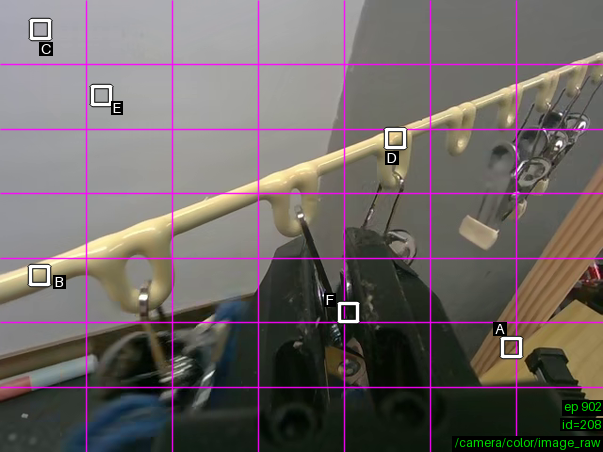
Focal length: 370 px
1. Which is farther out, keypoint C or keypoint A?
keypoint C
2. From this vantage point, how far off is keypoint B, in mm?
77 mm
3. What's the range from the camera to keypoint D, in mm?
128 mm
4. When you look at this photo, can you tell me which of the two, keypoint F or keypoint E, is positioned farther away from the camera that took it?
keypoint E
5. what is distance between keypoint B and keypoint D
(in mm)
109 mm
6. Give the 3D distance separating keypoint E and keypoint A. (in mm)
794 mm
